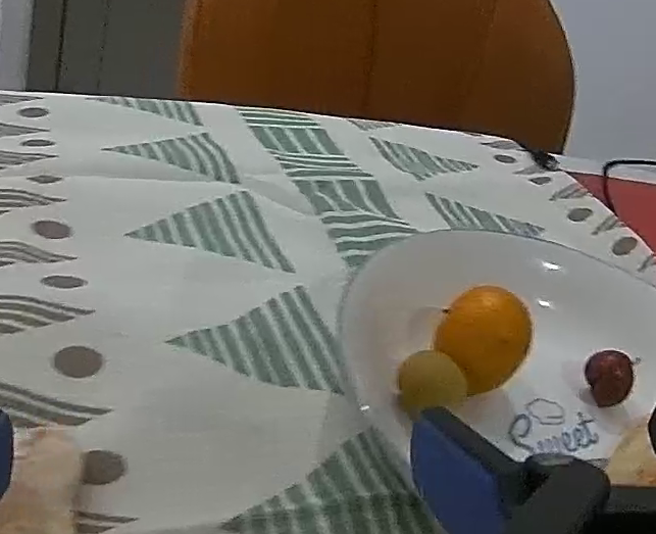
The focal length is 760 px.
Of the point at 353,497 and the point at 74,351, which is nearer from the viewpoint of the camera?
the point at 353,497

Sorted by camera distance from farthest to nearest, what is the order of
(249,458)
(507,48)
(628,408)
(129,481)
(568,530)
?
(507,48), (628,408), (249,458), (129,481), (568,530)

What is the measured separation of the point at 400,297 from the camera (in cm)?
31.4

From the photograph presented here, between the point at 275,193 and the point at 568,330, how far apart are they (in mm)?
172

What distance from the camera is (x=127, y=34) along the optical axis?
1.603m

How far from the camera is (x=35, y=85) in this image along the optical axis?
1591 millimetres

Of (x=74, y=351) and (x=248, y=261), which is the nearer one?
(x=74, y=351)

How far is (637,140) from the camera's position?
1.138m

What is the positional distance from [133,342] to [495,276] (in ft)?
0.556

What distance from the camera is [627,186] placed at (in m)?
0.607

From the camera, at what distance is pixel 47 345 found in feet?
0.874

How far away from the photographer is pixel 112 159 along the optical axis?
0.401 meters

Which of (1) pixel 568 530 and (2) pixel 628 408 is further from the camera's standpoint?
(2) pixel 628 408

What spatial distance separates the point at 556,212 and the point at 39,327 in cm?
34.1

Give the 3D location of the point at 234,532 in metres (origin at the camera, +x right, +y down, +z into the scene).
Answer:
(-0.028, 0.083, 0.227)

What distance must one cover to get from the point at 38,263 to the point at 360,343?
14.3 cm

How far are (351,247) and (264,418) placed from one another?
13.6cm

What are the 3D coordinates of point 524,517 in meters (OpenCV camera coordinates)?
(0.025, 0.030, 0.088)

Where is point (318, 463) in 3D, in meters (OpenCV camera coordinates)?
(-0.002, 0.068, 0.261)

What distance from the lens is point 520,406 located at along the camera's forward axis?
0.311m

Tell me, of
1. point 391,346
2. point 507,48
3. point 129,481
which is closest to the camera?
point 129,481

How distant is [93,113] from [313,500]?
0.307 metres

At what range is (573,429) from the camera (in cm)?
30.6
